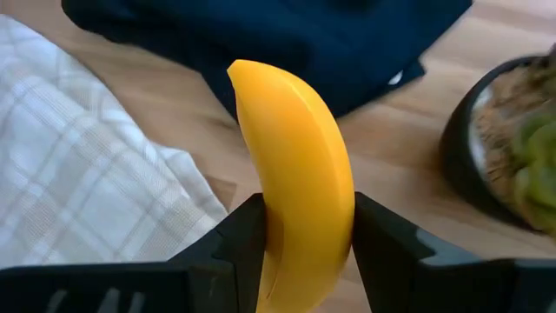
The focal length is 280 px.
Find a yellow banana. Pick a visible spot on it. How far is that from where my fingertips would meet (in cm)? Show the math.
Where the fingertips would meet: pixel (310, 205), depth ≈ 10.9 cm
Yellow banana: pixel (295, 156), depth ≈ 8.5 cm
Forward = object depth - fingertip depth = 8.5 - 10.9 = -2.4 cm
Right of the fingertips ≈ -0.7 cm
Down from the fingertips ≈ -1.9 cm
Total distance = √(forward² + right² + down²) = √((-2.4)² + (-0.7)² + (-1.9)²) = 3.1 cm
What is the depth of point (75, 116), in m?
0.183
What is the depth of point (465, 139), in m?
0.153
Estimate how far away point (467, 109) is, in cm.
15.5
